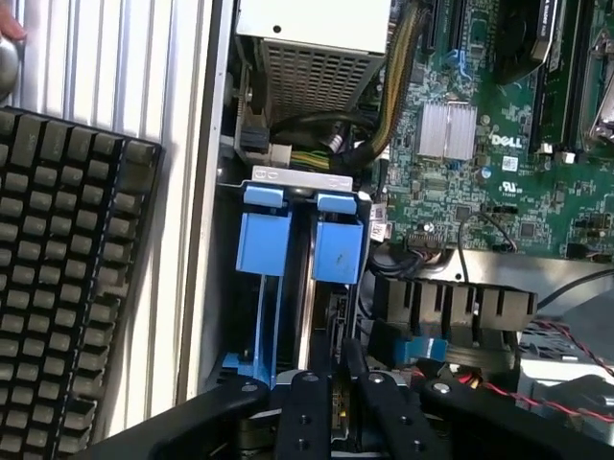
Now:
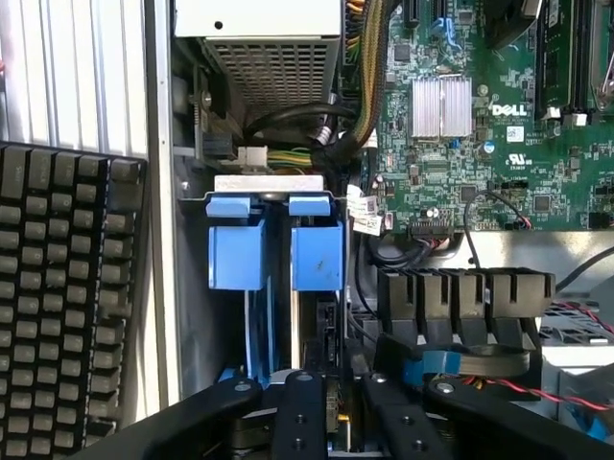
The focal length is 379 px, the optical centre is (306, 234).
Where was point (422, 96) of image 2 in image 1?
[431, 118]
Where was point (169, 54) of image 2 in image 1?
[228, 48]
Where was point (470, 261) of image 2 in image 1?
[457, 276]
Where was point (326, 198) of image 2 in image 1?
[352, 199]
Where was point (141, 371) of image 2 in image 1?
[127, 352]
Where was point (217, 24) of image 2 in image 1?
[276, 28]
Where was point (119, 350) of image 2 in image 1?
[110, 329]
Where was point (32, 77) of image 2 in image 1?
[53, 49]
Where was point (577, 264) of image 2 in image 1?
[552, 289]
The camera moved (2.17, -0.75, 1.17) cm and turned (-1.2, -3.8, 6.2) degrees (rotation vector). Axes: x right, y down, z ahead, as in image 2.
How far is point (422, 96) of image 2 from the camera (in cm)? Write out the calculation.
Match in image 1: (431, 118)
Lens distortion: small
Without the rotation = (431, 118) rotated by (1.2, 3.8, -6.2) degrees = (446, 92)
Parallax in x = 446 - 422 = 24 px
Pixels from centre = 446 - 306 = 140 px
Depth = (focal length · move right - pixels from centre · move ahead) / parallax = (379 · 2.17 - 140 · 1.17) / 24 = (822.43 - 163.8) / 24 = 658.63 / 24 = 27.4 cm
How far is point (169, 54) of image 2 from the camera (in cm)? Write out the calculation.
Match in image 1: (228, 48)
Lens distortion: small
Without the rotation = (228, 48) rotated by (1.2, 3.8, -6.2) degrees = (233, 49)
Parallax in x = 233 - 169 = 64 px
Pixels from centre = 233 - 306 = -73 px
Depth = (focal length · move right - pixels from centre · move ahead) / parallax = (379 · 2.17 - (-73) · 1.17) / 64 = (822.43 - (-85.41)) / 64 = 907.84 / 64 = 14.2 cm
